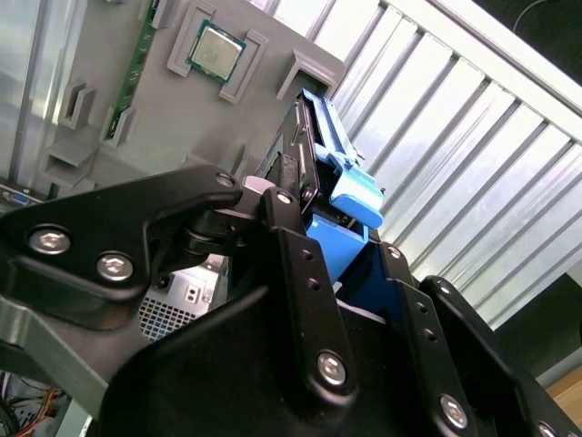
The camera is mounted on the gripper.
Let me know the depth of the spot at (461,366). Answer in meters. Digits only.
0.098

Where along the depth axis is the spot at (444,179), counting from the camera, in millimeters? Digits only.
377

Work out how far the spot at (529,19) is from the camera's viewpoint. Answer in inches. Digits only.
41.2

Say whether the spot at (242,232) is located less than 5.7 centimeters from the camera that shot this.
no

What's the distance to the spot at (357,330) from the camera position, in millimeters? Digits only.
86

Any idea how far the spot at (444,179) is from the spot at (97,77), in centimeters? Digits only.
34.6

